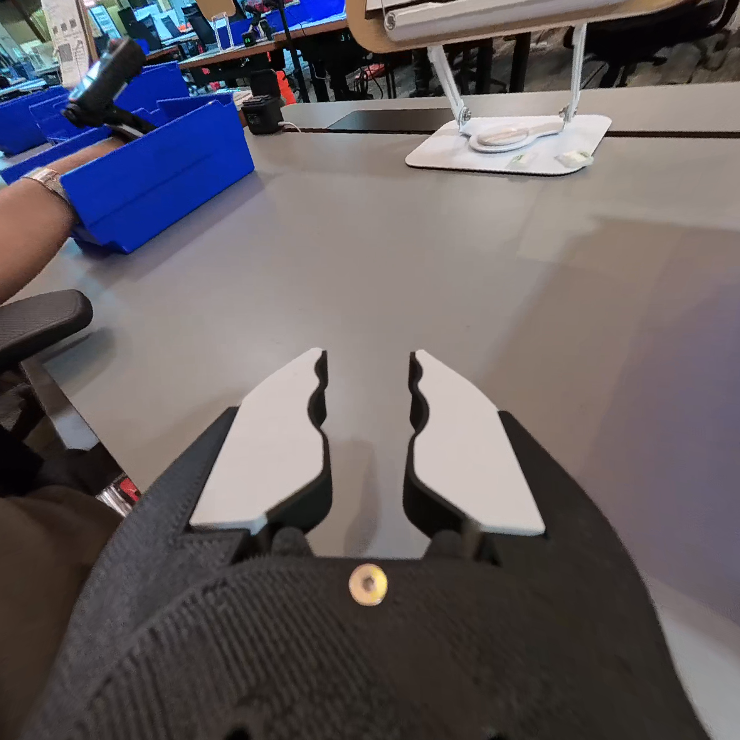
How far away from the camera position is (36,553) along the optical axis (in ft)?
0.649

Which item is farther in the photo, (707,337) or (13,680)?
(707,337)

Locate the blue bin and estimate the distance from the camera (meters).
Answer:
(160,176), 0.424 meters

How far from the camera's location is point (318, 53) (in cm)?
178.1

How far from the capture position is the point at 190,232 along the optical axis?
44.0 centimetres

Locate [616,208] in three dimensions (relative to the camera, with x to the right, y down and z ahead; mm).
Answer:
(229, -150, 289)

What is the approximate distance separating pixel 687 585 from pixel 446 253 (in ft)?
0.883

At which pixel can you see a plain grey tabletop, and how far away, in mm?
(400,260), 304 mm

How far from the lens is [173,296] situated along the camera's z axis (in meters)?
0.344

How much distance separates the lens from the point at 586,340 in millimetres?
210

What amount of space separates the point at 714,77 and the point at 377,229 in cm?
334.7

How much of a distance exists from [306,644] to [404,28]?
1.522 ft

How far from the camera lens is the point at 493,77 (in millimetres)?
2956

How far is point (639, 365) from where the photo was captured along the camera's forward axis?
0.191m

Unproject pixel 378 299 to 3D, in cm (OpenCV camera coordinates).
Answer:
(0.8, -6.3, 27.6)

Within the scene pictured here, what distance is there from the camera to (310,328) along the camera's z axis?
0.270m

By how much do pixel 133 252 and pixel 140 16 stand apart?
6176mm

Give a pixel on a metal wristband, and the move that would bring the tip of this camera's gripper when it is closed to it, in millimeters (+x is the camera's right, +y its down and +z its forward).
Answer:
(48, 180), offset (-369, -211, 211)

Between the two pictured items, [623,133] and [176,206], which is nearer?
[623,133]

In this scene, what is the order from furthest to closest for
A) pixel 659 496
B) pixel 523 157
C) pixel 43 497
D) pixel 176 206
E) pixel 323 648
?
pixel 176 206, pixel 523 157, pixel 43 497, pixel 659 496, pixel 323 648
